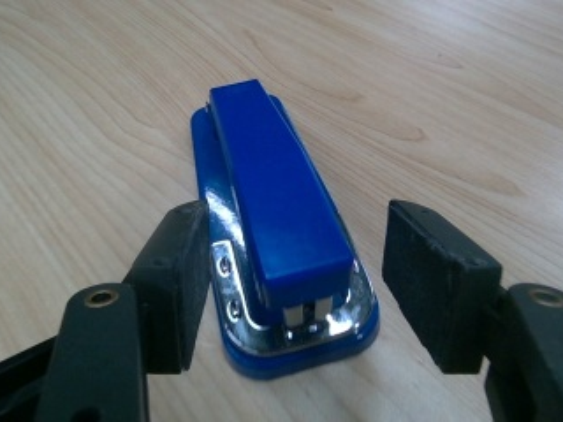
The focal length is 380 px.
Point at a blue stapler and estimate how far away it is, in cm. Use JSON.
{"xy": [296, 303], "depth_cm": 10.5}
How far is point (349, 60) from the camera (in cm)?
23.1
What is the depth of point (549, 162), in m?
0.179
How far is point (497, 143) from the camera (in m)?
0.188
